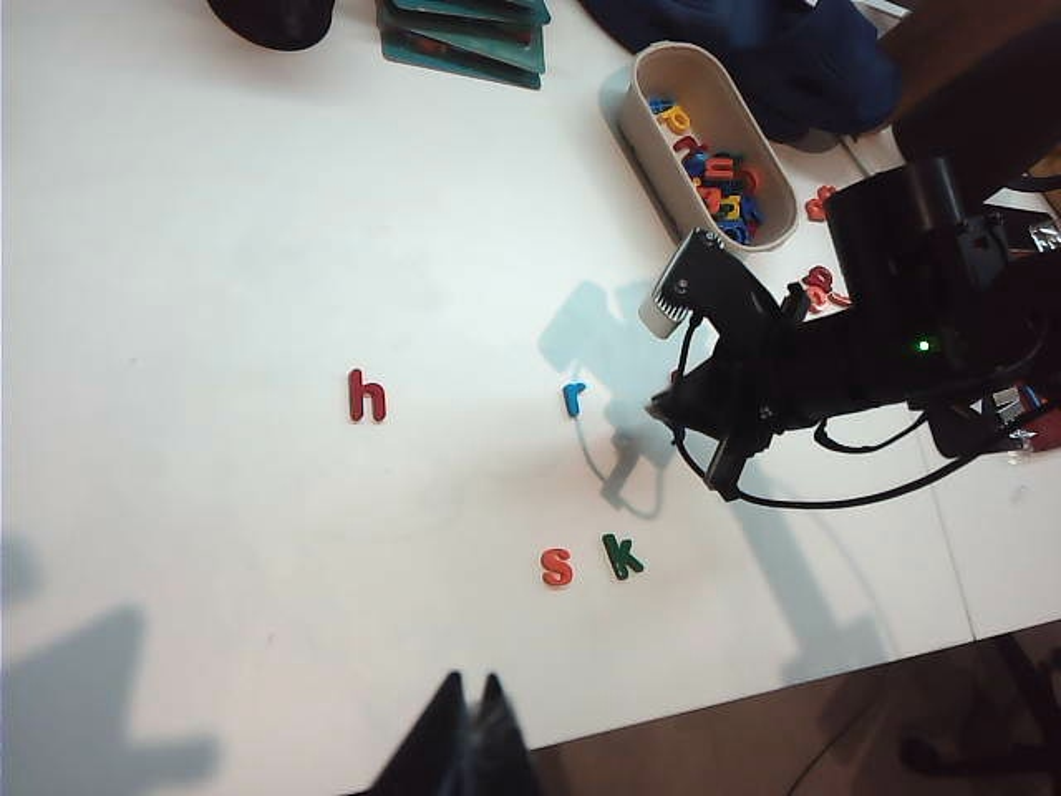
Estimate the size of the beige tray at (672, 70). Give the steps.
Physical span ~ 18.7 cm
Edge pixels: (646, 51), (759, 251)
Span in pixels = sqrt((759 - 646)**2 + (251 - 51)**2) = 230 px
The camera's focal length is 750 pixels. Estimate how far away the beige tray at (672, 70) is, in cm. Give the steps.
Depth = focal length * physical span / span in pixels = 750 * 18.7 / 230 = 61.0 cm
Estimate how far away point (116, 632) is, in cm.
36.8
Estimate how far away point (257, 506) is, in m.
0.41
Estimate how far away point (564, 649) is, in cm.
47.0
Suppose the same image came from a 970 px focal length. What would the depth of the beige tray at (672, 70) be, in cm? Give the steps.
Depth = focal length * physical span / span in pixels = 970 * 18.7 / 230 = 78.9 cm
